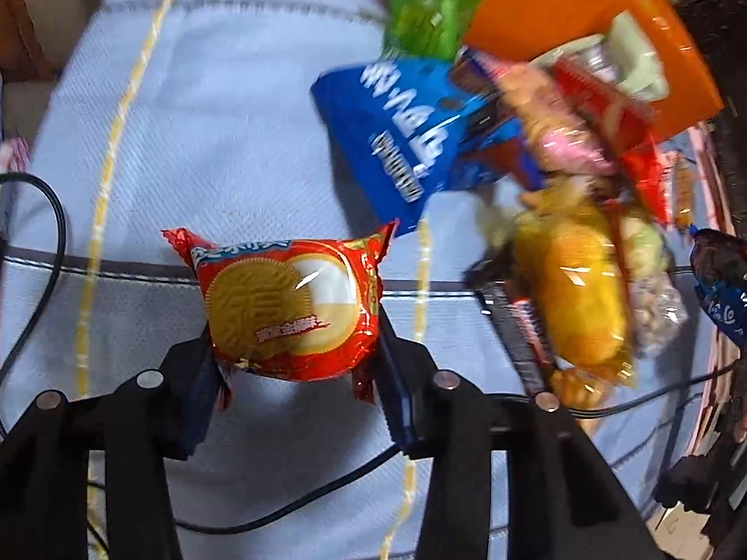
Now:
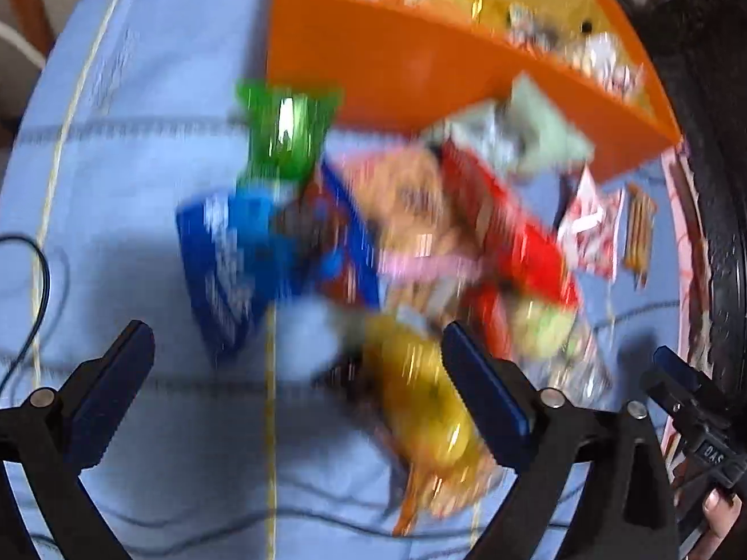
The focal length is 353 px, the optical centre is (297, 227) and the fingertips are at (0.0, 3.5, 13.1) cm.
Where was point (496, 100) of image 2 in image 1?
[599, 34]
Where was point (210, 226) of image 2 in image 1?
[374, 87]
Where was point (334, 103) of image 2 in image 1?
[475, 3]
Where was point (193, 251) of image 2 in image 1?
[346, 115]
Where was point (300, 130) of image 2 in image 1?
[450, 17]
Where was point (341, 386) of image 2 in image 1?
[495, 287]
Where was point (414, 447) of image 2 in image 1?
[571, 347]
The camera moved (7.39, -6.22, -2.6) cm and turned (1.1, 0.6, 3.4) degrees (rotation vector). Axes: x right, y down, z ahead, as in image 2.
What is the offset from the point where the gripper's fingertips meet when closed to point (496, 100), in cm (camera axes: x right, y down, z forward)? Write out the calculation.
Same point in image 1: (599, 34)
Lens distortion: too large to triangulate
Depth by eye: about 16.6 cm
Right of the camera: about 11.2 cm
Down from the camera: about -7.2 cm
From the fingertips = (right, down, depth) - fingertips = (11.2, -7.2, 16.6) - (0.0, 3.5, 13.1) = (11.2, -10.7, 3.5) cm
Between the fingers? no
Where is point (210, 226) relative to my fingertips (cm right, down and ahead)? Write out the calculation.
Same point in image 1: (374, 87)
Lens distortion: small
Without the rotation = (374, 87) rotated by (-1.1, -0.6, -3.4) degrees = (361, 91)
Shift in x = 361 - 210 = 151 px
Pixels from centre = 361 - 297 = 64 px
Depth = (focal length * move right - pixels from centre * move ahead) / shift = (353 * 7.39 - 64 * (-2.6)) / 151 = (2608.67 - (-166.4)) / 151 = 2775.07 / 151 = 18.4 cm
Right of the camera = (x - centre x) * depth / focal length = (210 - 297) * 18.4 / 353 = -4.5 cm
Down from the camera = (y - centre y) * depth / focal length = (226 - 227) * 18.4 / 353 = -0.1 cm
From the fingertips = (right, down, depth) - fingertips = (-4.5, -0.1, 18.4) - (0.0, 3.5, 13.1) = (-4.5, -3.6, 5.3) cm
Between the fingers? no
